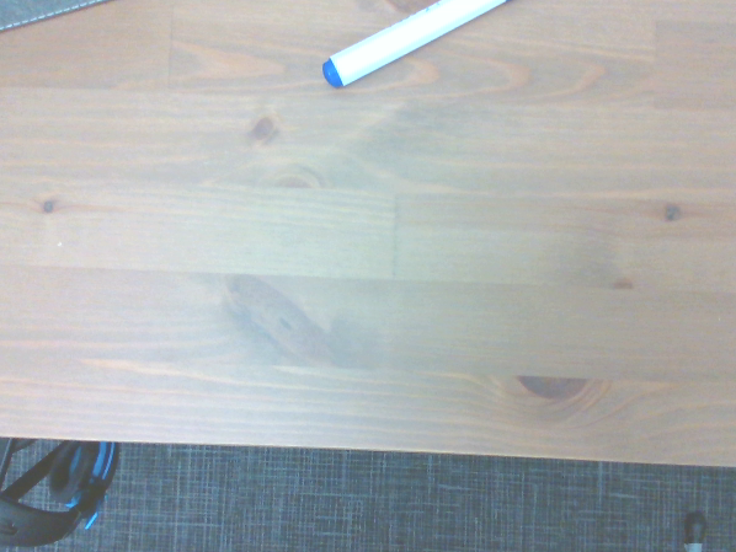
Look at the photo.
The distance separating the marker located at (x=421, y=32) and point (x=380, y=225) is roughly 101 millimeters.
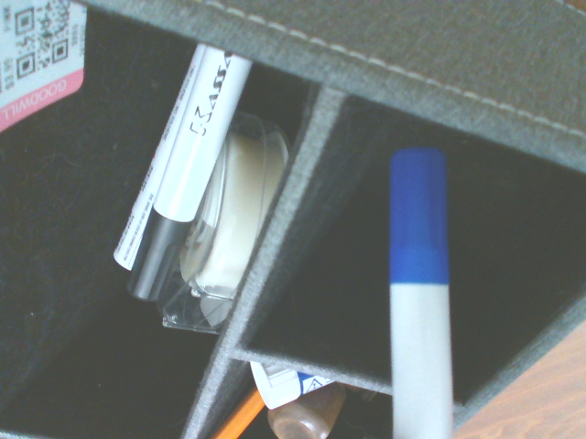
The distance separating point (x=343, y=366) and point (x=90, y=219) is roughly 95 millimeters.
